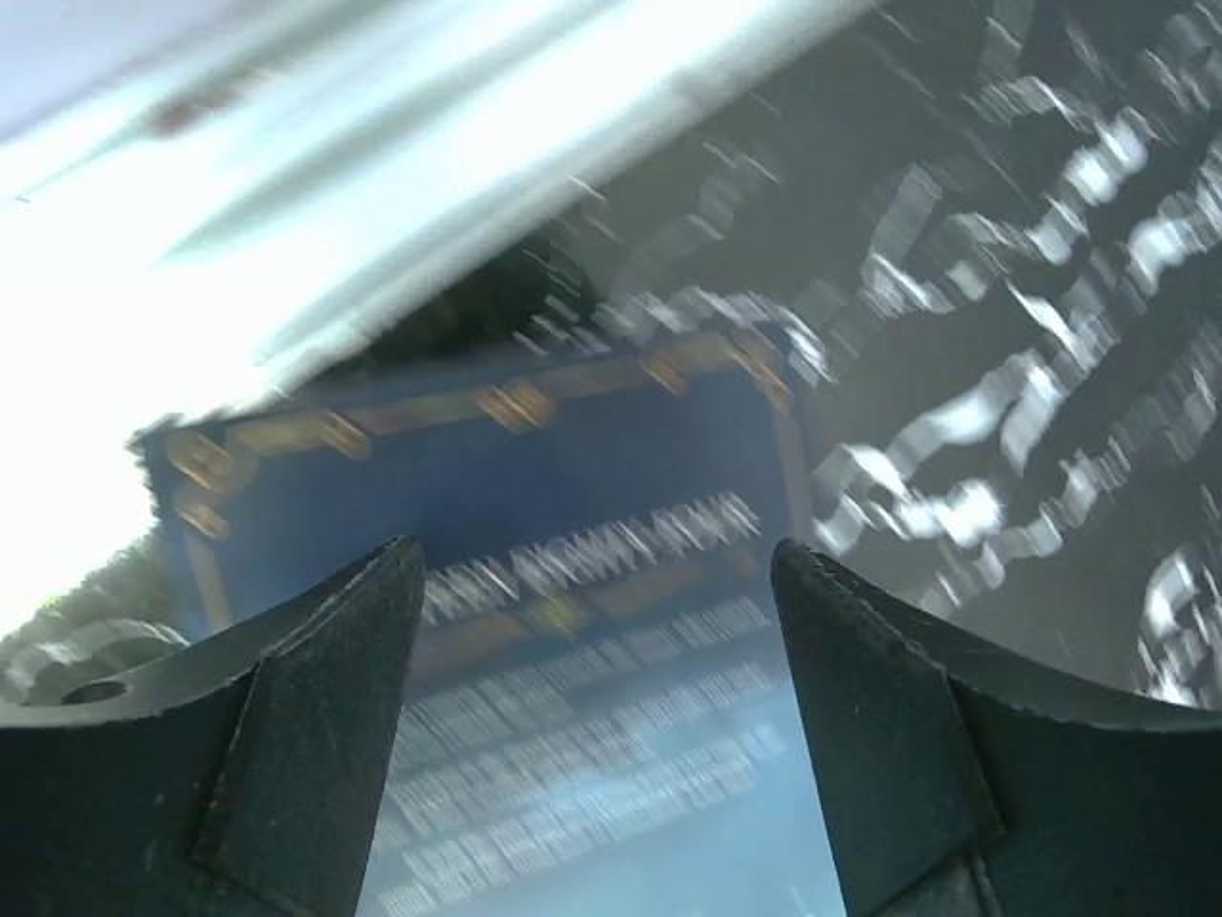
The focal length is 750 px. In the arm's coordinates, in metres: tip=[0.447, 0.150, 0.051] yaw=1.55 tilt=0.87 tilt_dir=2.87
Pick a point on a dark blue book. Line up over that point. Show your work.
Dark blue book: at (573, 516)
Spot straight below the gripper: (581, 549)
Gap right in the image ≈ -0.002 m
Gap up in the image ≈ 0.007 m
Image right, in the arm's axes = (cos(yaw), sin(yaw)) = (cos(1.55), sin(1.55)) = (0.021, 1.000)
Image up, in the arm's axes = (-sin(yaw), cos(yaw)) = (-1.000, 0.021)
Move = gap right × image right + gap up × image up = -0.002 × (0.021, 1.000) + 0.007 × (-1.000, 0.021) = (-0.007, -0.002) m
Target = tip + move = (0.447, 0.150) + (-0.007, -0.002) = (0.440, 0.148) m
Length of the move = √((-0.007)² + (-0.002)²) = 0.007 m
Lined up before moving (within 0.02 m)? 0.007 < 0.02, so yes
